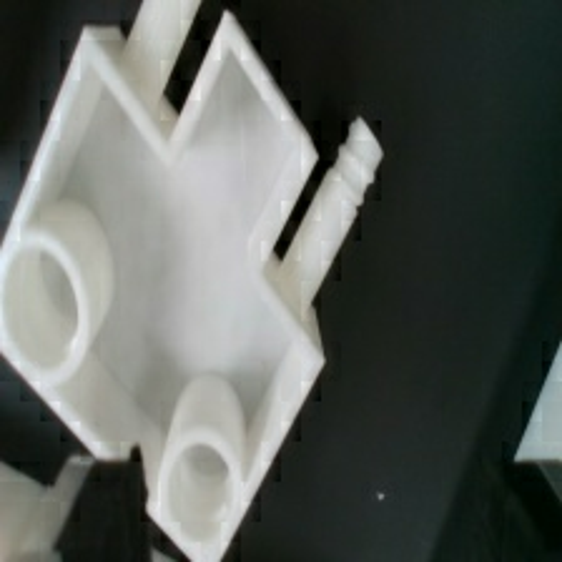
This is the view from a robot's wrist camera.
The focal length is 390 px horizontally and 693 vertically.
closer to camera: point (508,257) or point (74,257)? point (74,257)
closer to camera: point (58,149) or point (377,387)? point (58,149)
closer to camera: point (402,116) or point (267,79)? point (267,79)
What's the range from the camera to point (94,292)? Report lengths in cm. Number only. 14.7
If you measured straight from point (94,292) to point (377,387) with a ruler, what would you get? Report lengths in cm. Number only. 12.3
